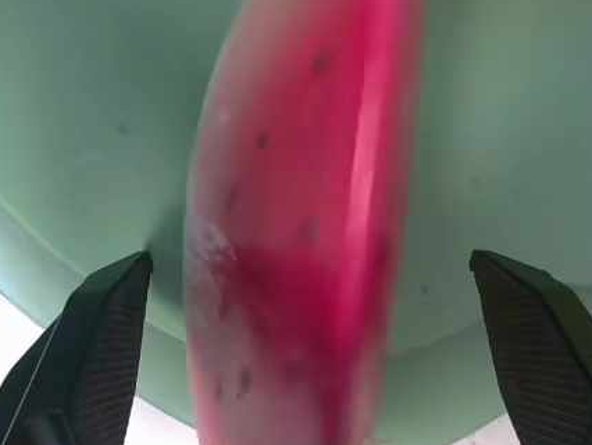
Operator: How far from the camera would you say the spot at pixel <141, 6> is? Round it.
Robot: 12 cm.
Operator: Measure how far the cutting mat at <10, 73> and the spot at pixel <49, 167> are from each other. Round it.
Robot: I get 2 cm.
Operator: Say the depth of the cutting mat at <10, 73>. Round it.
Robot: Maybe 12 cm.
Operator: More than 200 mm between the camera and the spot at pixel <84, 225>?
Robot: No.
